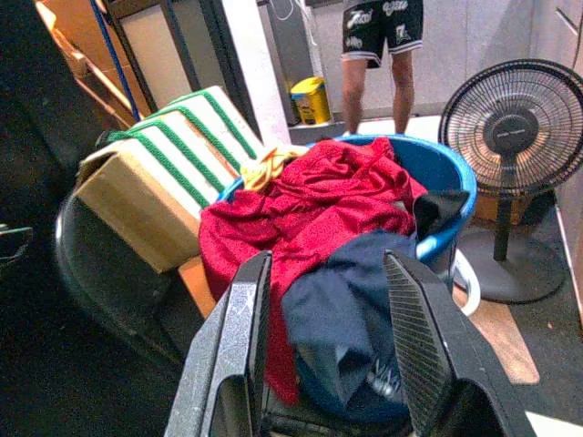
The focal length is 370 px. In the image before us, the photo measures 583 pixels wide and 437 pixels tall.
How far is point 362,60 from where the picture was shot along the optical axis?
136.8cm

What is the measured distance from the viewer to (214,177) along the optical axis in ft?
1.65

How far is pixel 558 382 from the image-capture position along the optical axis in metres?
0.79

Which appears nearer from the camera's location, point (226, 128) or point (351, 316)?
point (351, 316)

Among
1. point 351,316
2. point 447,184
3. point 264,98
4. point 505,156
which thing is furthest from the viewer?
point 264,98

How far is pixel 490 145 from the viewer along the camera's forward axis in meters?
0.86

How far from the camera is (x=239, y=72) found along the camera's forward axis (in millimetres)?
1154

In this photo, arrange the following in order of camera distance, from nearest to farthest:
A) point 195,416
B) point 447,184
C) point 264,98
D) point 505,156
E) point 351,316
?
point 195,416 < point 351,316 < point 447,184 < point 505,156 < point 264,98

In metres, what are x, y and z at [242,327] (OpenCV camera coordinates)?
(-0.010, 0.023, 0.075)

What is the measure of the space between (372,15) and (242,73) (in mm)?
530

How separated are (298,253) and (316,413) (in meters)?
0.25

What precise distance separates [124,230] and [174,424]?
44.8 centimetres

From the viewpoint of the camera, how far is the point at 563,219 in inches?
40.30

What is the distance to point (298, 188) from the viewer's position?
45.8 cm

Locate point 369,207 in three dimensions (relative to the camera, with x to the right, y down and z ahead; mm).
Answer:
(81, -7, 395)

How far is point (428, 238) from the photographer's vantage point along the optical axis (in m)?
0.29

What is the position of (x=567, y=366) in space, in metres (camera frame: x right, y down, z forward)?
(0.605, 0.337, 0.811)

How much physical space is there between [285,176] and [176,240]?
0.16 metres

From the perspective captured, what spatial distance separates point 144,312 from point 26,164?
25.3 centimetres

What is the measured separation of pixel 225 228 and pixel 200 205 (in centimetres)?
5.7

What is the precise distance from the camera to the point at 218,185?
1.639 ft

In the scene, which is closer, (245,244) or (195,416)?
(195,416)

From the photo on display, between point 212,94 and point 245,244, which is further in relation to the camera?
point 212,94
